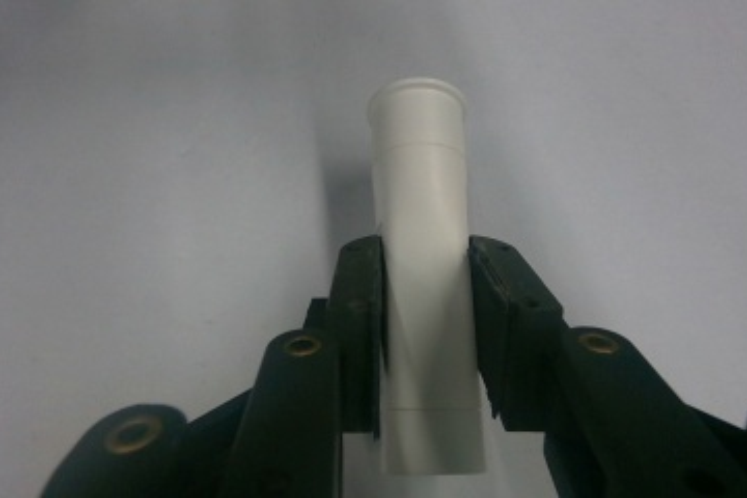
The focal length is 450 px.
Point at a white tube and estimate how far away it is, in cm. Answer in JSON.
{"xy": [432, 438], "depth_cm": 7.2}
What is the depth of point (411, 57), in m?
0.17
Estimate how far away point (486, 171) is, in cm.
14.9
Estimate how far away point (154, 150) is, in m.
0.13
